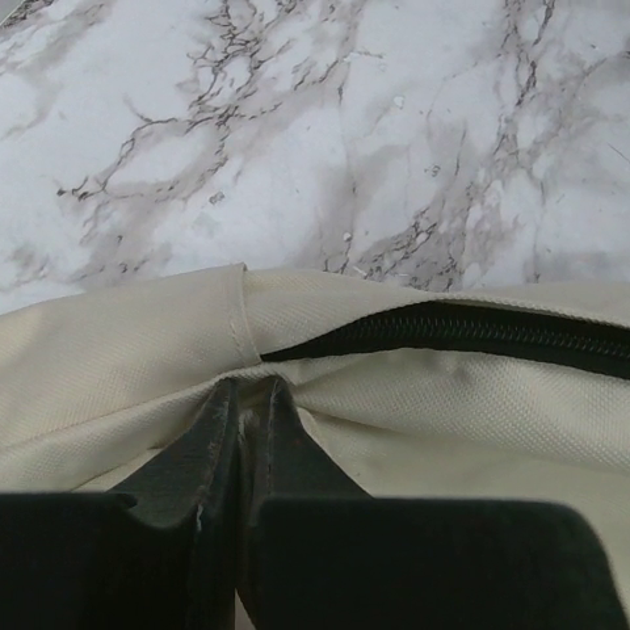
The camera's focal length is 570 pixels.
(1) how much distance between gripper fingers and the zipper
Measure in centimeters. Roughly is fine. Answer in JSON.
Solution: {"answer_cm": 10}
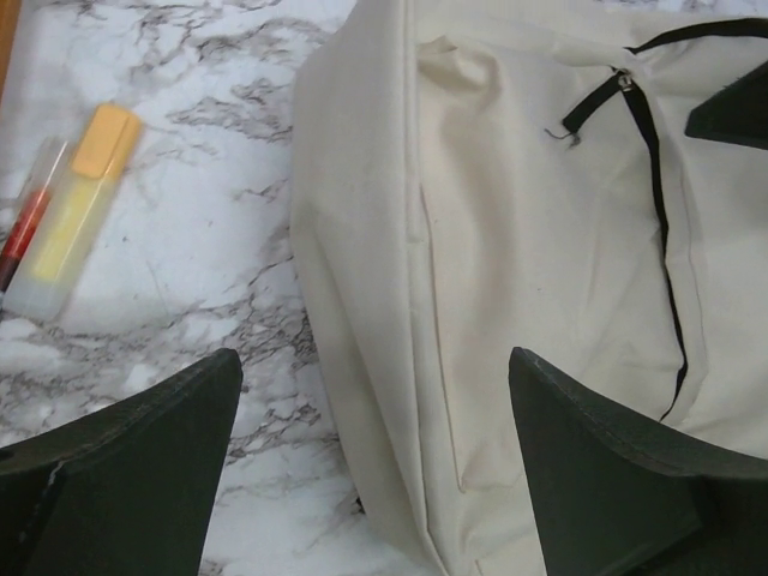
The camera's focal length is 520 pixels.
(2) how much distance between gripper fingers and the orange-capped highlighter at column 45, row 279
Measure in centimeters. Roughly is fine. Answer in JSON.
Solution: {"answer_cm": 19}
